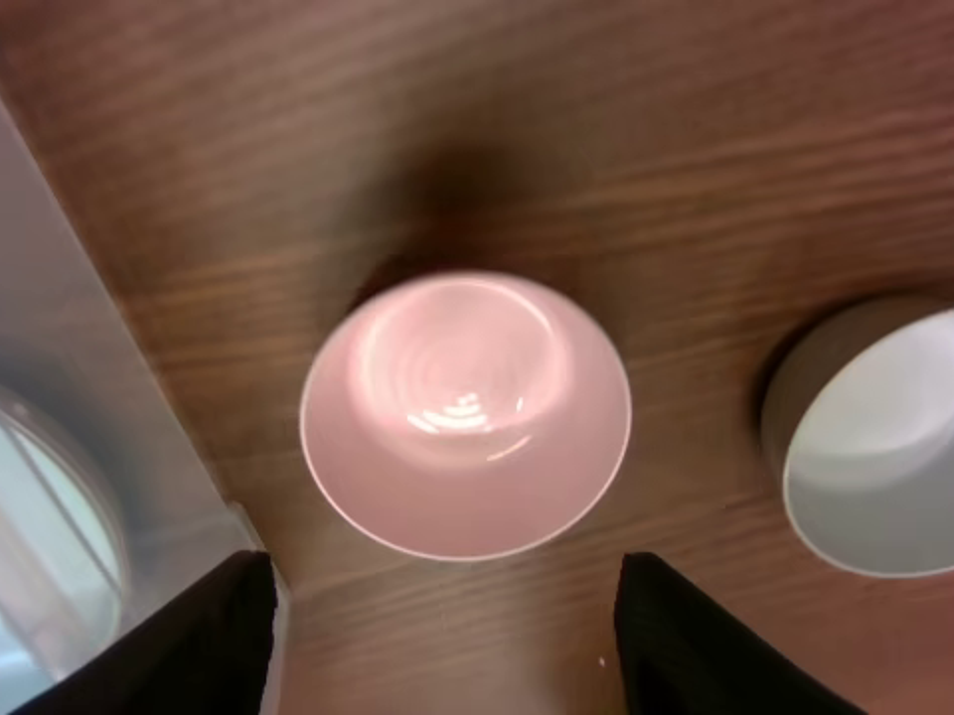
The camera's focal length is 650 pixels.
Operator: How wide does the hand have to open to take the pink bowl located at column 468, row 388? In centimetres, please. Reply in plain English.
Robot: From the image, the width of the pink bowl located at column 468, row 388 is estimated at 11.9 cm.
